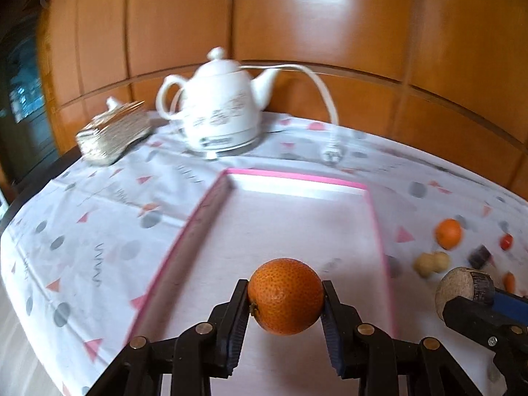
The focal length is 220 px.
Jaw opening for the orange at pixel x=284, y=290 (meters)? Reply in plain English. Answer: The span of the orange at pixel x=284, y=290 from edge to edge is 0.034 m.
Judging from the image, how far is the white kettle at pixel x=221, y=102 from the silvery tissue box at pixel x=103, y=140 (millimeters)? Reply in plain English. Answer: The real-world distance between the white kettle at pixel x=221, y=102 and the silvery tissue box at pixel x=103, y=140 is approximately 288 mm.
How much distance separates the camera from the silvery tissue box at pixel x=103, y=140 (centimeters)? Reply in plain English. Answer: The camera is separated from the silvery tissue box at pixel x=103, y=140 by 34.0 cm.
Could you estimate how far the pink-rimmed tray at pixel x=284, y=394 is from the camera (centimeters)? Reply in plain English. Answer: The pink-rimmed tray at pixel x=284, y=394 sits 12.7 cm from the camera.
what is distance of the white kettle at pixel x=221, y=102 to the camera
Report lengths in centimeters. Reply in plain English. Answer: Seen from the camera, the white kettle at pixel x=221, y=102 lies at a depth of 31.3 cm.
